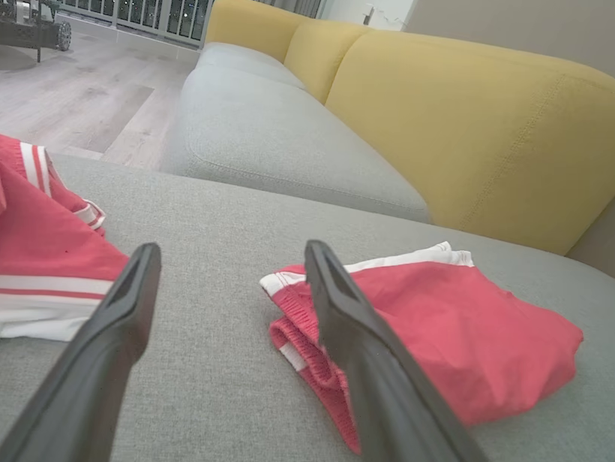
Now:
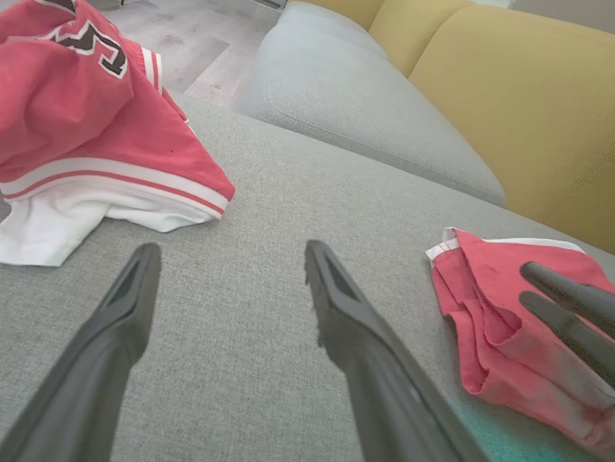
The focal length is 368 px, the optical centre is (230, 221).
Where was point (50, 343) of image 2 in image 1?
out of view
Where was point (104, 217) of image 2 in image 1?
out of view
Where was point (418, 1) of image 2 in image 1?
[323, 32]
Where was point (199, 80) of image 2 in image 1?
[127, 129]
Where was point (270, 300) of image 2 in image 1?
[197, 396]
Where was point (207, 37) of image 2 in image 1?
[130, 84]
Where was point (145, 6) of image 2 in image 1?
[63, 61]
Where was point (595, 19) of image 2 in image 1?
[476, 33]
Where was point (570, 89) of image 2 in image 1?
[465, 102]
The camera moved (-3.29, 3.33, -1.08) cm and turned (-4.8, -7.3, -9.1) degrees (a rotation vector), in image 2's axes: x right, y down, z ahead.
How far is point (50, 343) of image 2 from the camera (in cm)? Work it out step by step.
Match in image 1: out of view, so can't triangulate
Depth by eye ≈ 18.7 cm
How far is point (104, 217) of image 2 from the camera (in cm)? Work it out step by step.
Match in image 1: out of view, so can't triangulate
Depth by eye ≈ 25.3 cm
